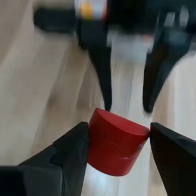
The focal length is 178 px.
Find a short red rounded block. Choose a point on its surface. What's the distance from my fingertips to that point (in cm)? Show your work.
Where the fingertips would meet: at (120, 129), depth ≈ 10.9 cm
Short red rounded block: at (116, 142), depth ≈ 9.7 cm
Forward = object depth - fingertip depth = 9.7 - 10.9 = -1.2 cm
Right of the fingertips ≈ -0.4 cm
Down from the fingertips ≈ 0.6 cm
Straight-line distance = √(forward² + right² + down²) = √((-1.2)² + (-0.4)² + 0.6²) = 1.4 cm
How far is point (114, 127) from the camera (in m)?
0.096
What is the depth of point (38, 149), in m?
0.238
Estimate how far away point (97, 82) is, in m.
0.301
